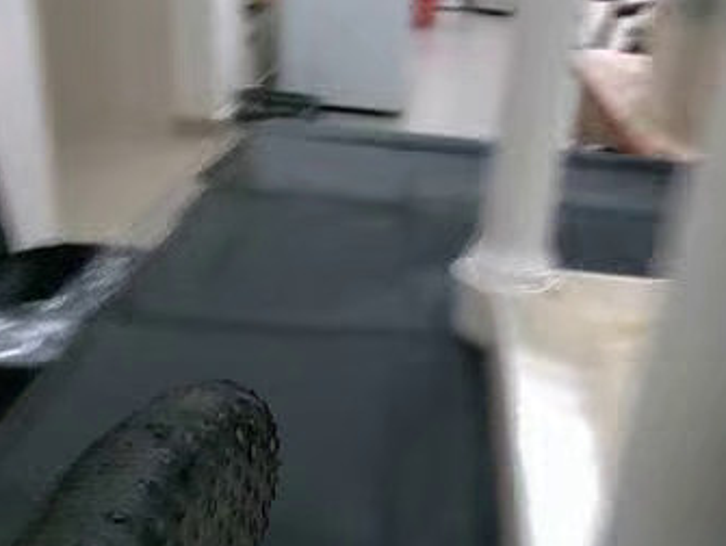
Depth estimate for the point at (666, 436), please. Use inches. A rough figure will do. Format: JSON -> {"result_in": 4}
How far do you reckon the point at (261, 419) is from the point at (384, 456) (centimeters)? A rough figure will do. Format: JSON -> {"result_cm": 28}
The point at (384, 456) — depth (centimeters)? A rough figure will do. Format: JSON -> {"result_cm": 37}
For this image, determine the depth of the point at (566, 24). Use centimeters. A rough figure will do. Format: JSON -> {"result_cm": 43}
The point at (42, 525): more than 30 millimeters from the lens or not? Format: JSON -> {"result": true}
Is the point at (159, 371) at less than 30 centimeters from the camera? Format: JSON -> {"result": false}
